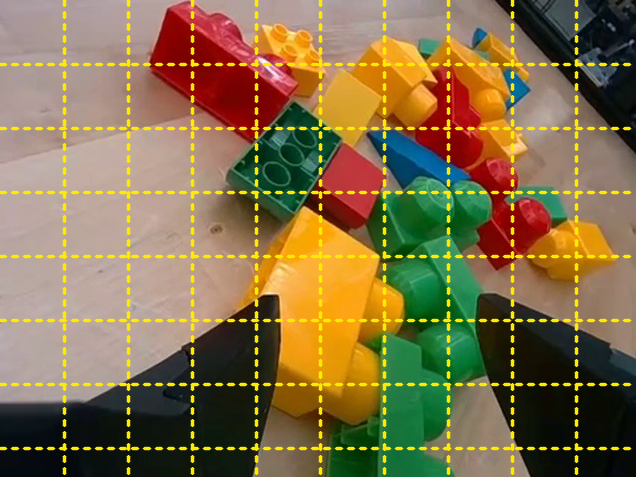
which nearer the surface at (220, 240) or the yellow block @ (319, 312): yellow block @ (319, 312)
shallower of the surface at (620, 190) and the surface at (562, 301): surface at (562, 301)
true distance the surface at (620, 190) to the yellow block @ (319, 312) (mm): 479
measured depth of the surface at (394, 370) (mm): 147
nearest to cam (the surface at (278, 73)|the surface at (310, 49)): surface at (278, 73)
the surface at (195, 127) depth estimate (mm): 205
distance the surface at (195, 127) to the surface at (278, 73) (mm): 47
